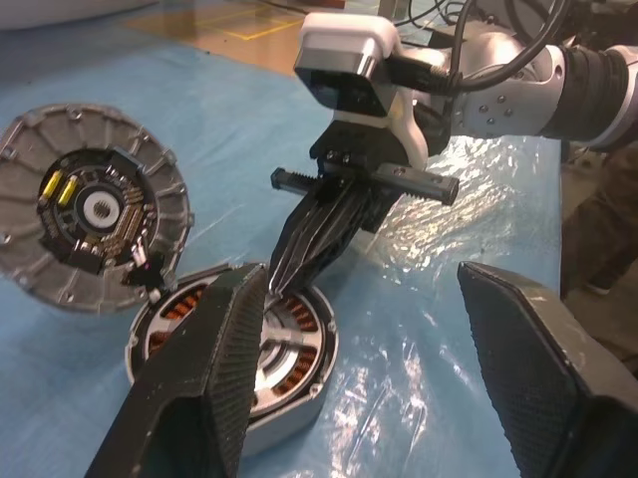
Input: What's the depth to the surface at [60, 181]? Answer in inches. No need to be exact. Format: JSON
Output: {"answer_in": 6}
Input: Please tell me the depth of the surface at [186, 347] as seen from the camera. Answer in inches. No need to be exact. Format: JSON
Output: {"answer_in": 3}
Input: the depth at the surface at [427, 71]? Answer in inches. No need to be exact. Format: JSON
Output: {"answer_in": 7}
Input: What's the distance from my viewpoint to the surface at [225, 222]? Answer in inches. No need to be exact. Format: JSON
Output: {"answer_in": 11}
Input: In this image, is the surface at [526, 378] over 6 inches away from the camera? Format: JSON
Output: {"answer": false}
Input: Let me know the depth of the surface at [506, 117]. Answer in inches. No need to be exact. Format: JSON
Output: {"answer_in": 10}
